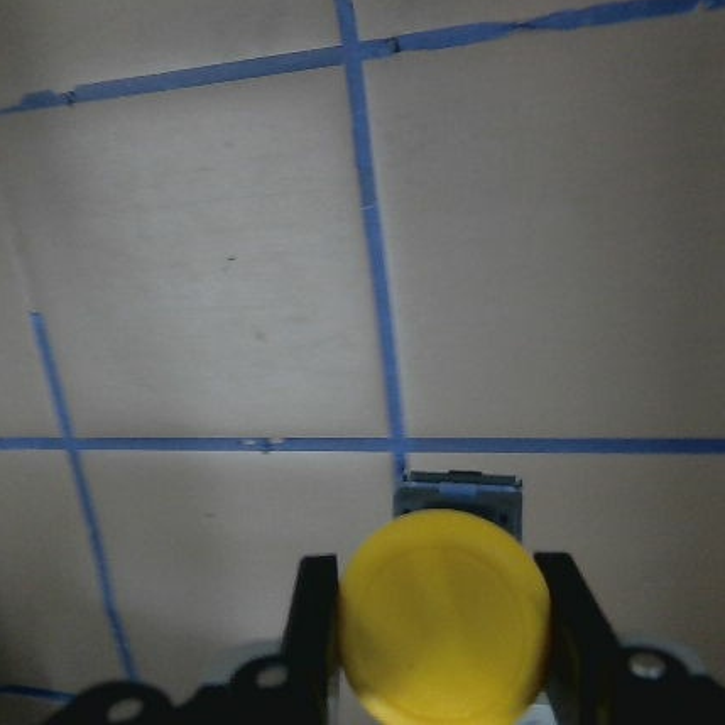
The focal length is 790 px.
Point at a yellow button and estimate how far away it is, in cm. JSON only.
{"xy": [443, 594], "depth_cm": 14.0}
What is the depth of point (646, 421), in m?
0.46
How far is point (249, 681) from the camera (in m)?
0.11
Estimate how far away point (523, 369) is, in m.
0.47
